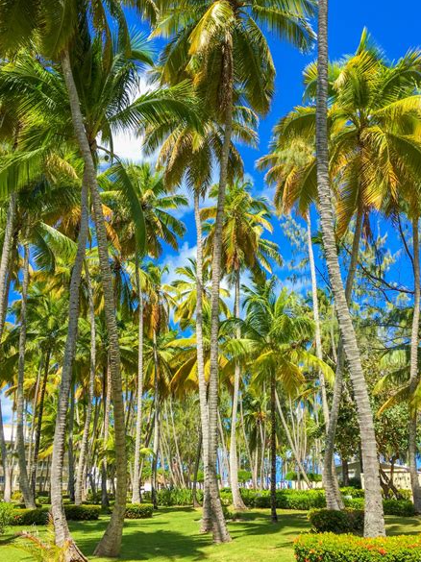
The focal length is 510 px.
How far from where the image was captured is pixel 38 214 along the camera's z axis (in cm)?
1860

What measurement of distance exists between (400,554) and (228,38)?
13128 millimetres

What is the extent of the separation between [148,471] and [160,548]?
47462 mm

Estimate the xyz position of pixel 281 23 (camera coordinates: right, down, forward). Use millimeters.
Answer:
(2125, -7746, 15337)

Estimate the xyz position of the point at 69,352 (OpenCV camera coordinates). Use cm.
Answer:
(-336, 170, 1210)

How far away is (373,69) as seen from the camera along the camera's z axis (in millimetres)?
14230

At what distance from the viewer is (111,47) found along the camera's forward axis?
12.4 m

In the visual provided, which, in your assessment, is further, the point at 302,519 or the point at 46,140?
the point at 302,519

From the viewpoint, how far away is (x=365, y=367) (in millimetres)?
26338

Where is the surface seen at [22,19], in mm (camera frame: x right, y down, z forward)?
(-4039, -5618, 10971)

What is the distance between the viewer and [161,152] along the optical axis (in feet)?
64.6

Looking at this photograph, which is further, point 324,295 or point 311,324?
point 324,295

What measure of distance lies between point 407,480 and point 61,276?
23909mm

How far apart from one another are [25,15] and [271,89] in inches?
336

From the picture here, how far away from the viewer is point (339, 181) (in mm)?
15652

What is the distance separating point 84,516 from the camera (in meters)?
21.5

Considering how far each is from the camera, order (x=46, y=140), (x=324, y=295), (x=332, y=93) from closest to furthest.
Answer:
1. (x=46, y=140)
2. (x=332, y=93)
3. (x=324, y=295)

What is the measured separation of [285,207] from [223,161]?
4.71 meters

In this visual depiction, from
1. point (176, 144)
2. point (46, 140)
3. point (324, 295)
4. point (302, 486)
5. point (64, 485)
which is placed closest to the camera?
point (46, 140)

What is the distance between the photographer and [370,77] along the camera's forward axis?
14.1m

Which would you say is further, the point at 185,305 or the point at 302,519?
the point at 185,305

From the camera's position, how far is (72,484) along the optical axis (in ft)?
98.5

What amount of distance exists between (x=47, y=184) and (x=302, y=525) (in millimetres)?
15141
